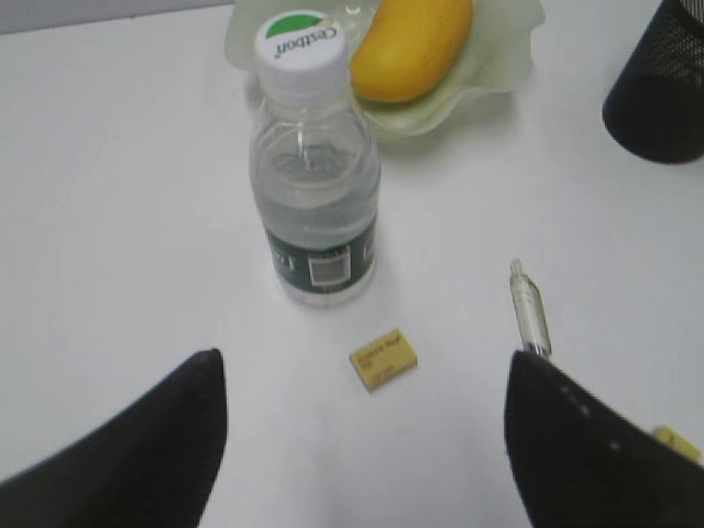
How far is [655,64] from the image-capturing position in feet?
1.066

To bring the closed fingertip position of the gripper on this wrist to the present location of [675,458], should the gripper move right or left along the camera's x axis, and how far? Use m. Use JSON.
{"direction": "right", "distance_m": 0.044}

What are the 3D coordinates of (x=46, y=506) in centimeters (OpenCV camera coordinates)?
(-3.6, 3.1, 6.4)

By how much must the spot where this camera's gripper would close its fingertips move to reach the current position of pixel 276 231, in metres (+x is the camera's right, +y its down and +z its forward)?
(-0.037, -0.037, 0.125)

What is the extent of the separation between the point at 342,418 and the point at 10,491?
0.745ft

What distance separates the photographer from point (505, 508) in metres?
0.264

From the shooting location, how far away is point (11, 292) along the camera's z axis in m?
0.320

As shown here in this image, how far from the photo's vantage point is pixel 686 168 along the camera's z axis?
1.180 ft

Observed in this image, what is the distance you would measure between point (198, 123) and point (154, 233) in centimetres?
9.1

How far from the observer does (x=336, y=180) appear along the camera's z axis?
8.63 inches

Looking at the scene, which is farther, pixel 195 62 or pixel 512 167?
pixel 195 62

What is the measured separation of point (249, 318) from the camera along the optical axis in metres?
0.311

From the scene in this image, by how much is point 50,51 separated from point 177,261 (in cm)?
22.2

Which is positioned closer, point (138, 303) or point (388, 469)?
point (388, 469)

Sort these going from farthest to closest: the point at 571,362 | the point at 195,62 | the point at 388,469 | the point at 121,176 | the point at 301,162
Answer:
the point at 195,62 → the point at 121,176 → the point at 571,362 → the point at 388,469 → the point at 301,162

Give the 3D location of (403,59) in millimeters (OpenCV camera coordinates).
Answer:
(33, -118, 349)

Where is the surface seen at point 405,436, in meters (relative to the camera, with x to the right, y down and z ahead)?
(0.027, 0.099, 0.279)

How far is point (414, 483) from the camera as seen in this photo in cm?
26.9

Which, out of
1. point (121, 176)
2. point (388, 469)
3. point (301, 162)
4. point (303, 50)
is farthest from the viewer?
point (121, 176)

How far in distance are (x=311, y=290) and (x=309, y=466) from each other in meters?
0.088

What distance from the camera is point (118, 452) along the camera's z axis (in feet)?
0.256

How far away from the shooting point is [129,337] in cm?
30.6

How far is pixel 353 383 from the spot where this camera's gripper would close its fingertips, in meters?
0.177

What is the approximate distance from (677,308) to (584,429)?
0.273 m

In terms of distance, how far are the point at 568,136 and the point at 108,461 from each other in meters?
0.364

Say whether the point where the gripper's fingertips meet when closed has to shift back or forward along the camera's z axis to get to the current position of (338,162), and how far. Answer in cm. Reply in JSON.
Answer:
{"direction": "forward", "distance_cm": 9.6}

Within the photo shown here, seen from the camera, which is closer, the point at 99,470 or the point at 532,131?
the point at 99,470
